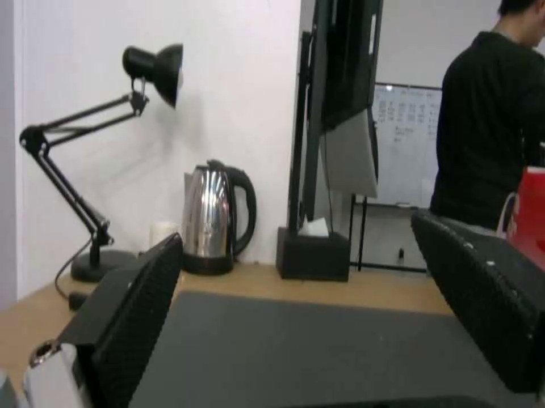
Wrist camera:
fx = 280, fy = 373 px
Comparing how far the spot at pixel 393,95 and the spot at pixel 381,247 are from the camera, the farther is the spot at pixel 381,247.
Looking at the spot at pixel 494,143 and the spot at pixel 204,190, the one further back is the spot at pixel 494,143.
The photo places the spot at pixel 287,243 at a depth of 75.8 centimeters.
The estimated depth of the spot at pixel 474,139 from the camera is 110.7 centimeters.
